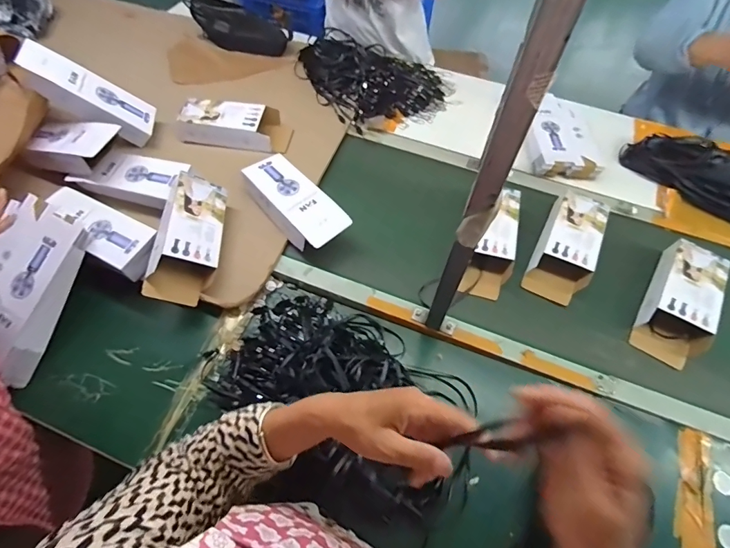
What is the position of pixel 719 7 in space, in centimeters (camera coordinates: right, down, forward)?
(89.3, -67.0, 102.3)

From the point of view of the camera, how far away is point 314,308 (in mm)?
781

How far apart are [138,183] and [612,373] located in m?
0.98

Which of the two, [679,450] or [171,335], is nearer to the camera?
[679,450]

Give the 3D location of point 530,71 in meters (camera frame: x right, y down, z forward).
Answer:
(0.136, -0.166, 0.333)

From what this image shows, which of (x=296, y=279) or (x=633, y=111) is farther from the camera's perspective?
(x=633, y=111)

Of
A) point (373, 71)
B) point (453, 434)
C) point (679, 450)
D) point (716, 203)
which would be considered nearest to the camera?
point (453, 434)

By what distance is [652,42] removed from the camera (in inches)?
41.70

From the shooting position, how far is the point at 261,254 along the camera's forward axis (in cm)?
81.6

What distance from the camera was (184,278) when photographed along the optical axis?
0.74 m

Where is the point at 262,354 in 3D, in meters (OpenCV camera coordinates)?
(-0.183, 0.144, 0.724)

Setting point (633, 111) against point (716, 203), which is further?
point (633, 111)

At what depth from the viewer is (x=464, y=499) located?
623 mm

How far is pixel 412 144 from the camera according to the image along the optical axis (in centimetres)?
102.9

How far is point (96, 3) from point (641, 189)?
5.345 feet

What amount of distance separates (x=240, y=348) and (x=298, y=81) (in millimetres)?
785

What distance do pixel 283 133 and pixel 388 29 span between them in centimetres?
45.4

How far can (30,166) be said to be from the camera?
0.84 meters

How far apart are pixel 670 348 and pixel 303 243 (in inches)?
27.94

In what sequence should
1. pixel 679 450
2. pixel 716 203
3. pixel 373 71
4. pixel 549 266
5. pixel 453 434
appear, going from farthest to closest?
pixel 373 71 > pixel 716 203 > pixel 549 266 > pixel 679 450 > pixel 453 434

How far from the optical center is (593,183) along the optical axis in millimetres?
949

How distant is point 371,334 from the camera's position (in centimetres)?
76.2

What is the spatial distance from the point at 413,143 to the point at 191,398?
0.77m
